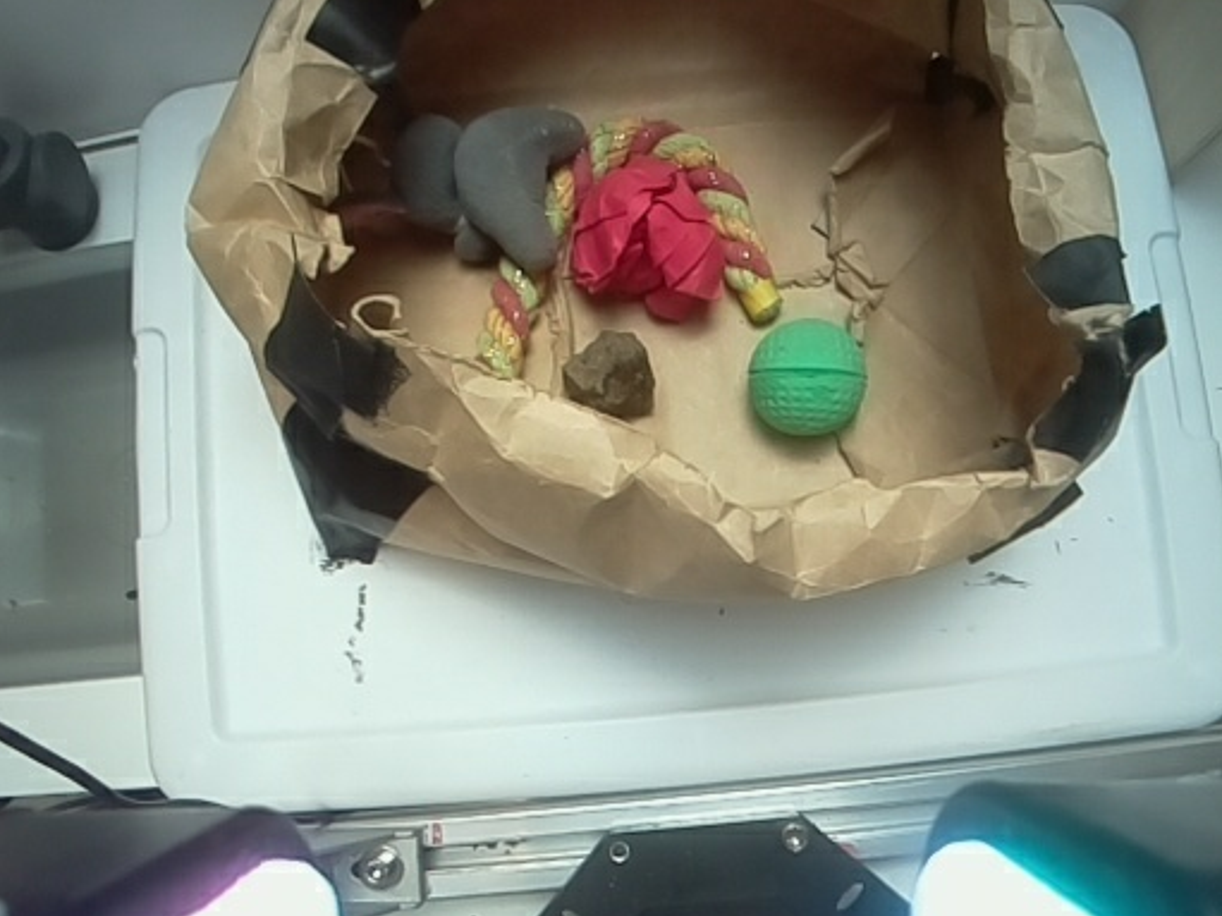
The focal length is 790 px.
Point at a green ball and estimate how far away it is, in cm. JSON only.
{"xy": [807, 379], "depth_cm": 25.7}
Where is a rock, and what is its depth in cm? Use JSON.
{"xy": [613, 371], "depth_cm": 26.5}
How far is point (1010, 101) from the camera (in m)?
0.19
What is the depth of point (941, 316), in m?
0.28
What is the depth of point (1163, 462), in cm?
27.8
